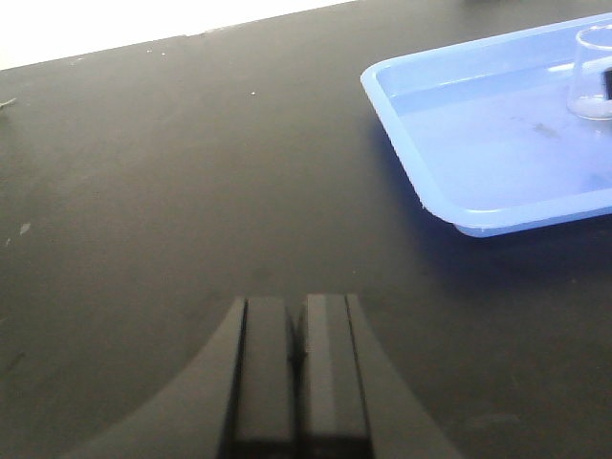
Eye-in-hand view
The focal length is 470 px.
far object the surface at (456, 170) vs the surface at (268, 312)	the surface at (456, 170)
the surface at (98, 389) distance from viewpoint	25.2 centimetres
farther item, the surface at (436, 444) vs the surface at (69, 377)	the surface at (69, 377)
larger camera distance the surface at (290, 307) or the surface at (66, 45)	the surface at (66, 45)
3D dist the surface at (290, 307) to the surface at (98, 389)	11.1 centimetres
